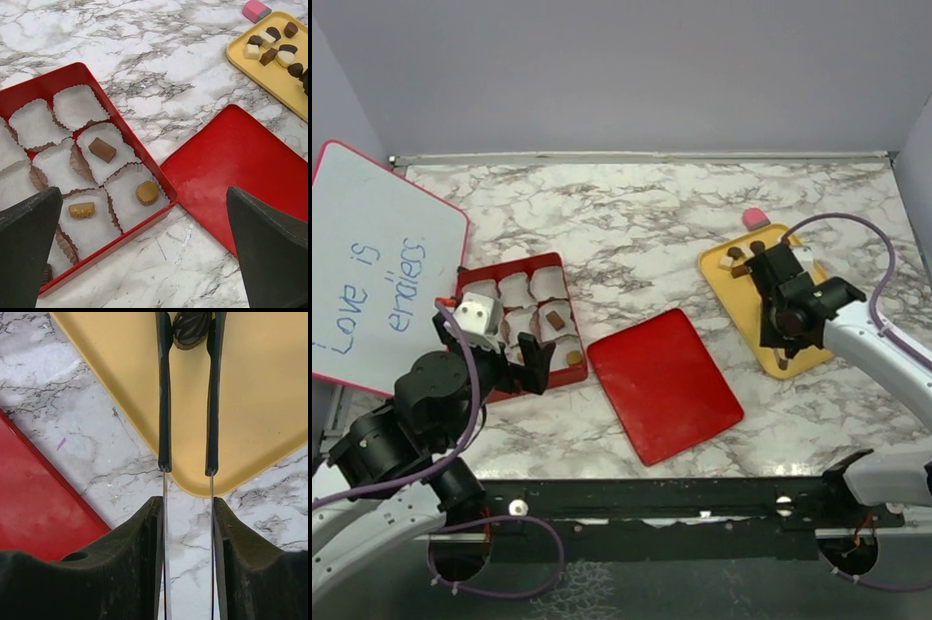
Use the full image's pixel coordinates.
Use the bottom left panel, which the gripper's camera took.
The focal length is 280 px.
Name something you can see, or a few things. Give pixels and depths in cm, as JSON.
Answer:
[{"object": "tray", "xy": [284, 396], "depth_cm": 21.0}, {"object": "dark ridged chocolate", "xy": [189, 327], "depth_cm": 15.7}]

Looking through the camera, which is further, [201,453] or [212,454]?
[201,453]

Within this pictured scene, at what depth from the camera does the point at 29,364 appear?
216 mm

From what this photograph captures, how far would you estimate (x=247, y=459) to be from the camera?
0.752 ft

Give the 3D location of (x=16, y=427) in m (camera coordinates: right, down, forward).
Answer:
(-0.103, -0.029, 0.229)

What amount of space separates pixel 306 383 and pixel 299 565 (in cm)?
21.8

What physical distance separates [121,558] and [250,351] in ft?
0.620

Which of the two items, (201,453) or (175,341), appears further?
(201,453)

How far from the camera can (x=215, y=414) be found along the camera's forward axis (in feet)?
0.467

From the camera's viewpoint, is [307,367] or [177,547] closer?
[307,367]

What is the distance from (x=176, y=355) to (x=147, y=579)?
16.6 centimetres

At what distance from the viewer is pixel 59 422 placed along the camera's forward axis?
0.750ft

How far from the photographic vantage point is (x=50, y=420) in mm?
228

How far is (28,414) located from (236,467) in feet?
0.558

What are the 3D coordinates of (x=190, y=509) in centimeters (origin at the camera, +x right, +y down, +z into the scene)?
(3.4, 3.9, 24.9)

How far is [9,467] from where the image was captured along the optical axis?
0.240m

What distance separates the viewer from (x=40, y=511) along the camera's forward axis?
252 millimetres

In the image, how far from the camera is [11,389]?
0.729 ft
